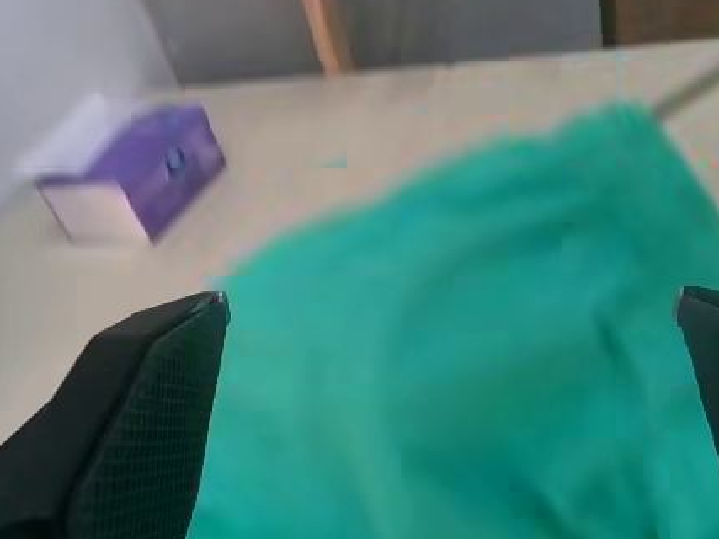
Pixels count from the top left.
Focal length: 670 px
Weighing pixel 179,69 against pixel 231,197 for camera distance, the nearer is pixel 231,197.
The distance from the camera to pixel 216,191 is 0.575 meters.
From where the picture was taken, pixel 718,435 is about 0.090 meters away.
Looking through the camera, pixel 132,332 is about 0.082 meters away.
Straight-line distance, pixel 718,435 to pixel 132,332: 0.079 meters.
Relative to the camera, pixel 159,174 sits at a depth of 0.544 meters.
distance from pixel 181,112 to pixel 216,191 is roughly 0.075 meters
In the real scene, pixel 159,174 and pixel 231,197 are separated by 0.060 meters, point to point.
